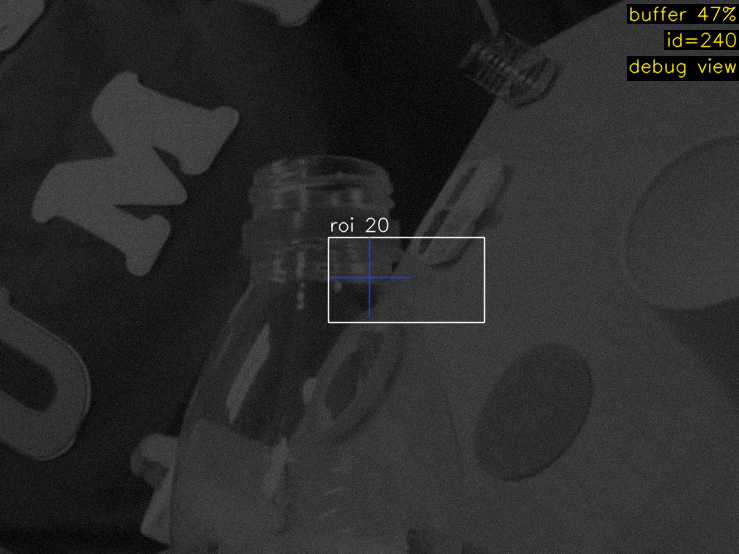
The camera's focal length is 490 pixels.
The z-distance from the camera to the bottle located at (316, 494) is 0.074 m.
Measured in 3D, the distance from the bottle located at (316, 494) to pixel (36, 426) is 0.889 m.
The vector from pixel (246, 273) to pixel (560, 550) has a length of 0.705 m.
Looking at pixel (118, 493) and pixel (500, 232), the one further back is pixel (118, 493).
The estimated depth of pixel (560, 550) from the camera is 0.167 m.
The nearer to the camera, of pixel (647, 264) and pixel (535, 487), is pixel (647, 264).
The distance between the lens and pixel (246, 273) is 0.792 m.
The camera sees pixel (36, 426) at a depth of 0.687 m.
